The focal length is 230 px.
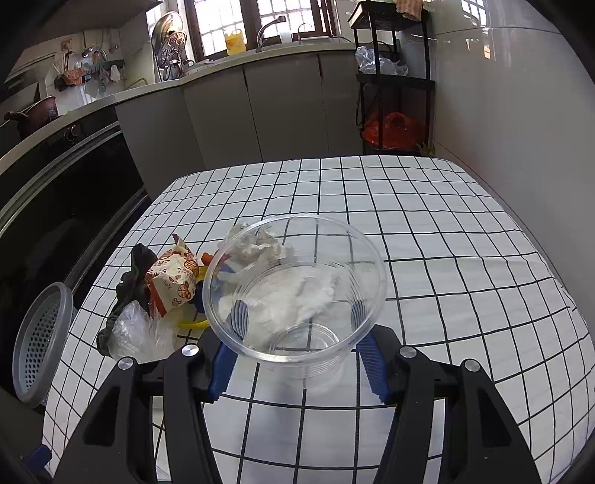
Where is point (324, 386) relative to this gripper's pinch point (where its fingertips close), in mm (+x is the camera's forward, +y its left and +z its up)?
(19, -18, -61)

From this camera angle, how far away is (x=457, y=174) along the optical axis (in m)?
0.35

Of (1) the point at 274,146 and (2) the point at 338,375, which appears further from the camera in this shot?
(1) the point at 274,146

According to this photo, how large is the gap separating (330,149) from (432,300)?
3.486 feet

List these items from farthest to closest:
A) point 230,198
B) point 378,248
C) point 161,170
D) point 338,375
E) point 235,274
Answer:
point 161,170 → point 230,198 → point 378,248 → point 338,375 → point 235,274

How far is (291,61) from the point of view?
2.530 ft

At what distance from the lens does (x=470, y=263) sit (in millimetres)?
205

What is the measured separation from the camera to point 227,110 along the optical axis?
0.96 meters

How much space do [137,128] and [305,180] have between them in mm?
789

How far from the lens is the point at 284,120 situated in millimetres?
991

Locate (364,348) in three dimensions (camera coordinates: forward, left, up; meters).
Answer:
(0.094, -0.029, -0.042)

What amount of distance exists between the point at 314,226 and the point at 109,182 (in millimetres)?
820

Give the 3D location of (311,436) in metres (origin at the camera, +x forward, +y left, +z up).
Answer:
(0.121, -0.009, -0.126)

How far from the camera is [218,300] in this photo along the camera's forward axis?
95 millimetres

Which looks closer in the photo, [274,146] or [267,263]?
[267,263]

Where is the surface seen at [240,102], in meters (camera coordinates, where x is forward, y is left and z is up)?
(0.929, 0.291, 0.757)

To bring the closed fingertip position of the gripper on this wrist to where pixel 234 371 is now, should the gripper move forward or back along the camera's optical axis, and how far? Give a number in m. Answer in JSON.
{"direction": "forward", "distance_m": 0.035}

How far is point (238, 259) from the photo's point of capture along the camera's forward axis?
0.359 ft

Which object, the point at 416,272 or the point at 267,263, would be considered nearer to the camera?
the point at 267,263

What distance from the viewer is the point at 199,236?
310mm

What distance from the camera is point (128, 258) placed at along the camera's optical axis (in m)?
0.30

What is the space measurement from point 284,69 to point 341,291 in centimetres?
111.1

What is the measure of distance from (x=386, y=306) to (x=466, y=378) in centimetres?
14.0

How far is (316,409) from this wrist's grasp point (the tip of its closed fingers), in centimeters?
7.6

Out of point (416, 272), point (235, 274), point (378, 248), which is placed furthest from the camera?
point (378, 248)

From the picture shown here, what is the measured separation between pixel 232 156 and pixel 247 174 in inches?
33.59

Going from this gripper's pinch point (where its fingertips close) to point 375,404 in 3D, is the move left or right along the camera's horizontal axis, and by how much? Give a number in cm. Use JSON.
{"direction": "right", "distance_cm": 5.4}
